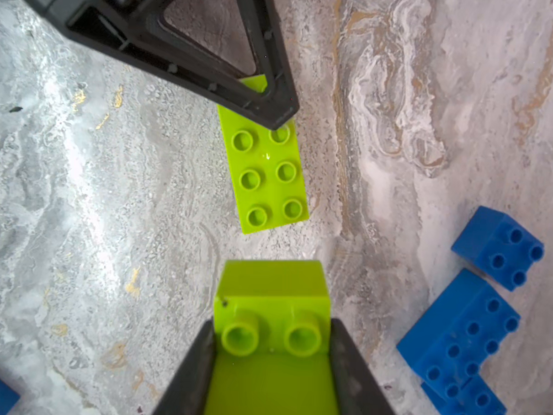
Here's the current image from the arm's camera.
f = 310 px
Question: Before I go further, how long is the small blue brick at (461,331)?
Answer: ~6.2 cm

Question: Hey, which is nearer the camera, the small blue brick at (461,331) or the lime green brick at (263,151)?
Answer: The lime green brick

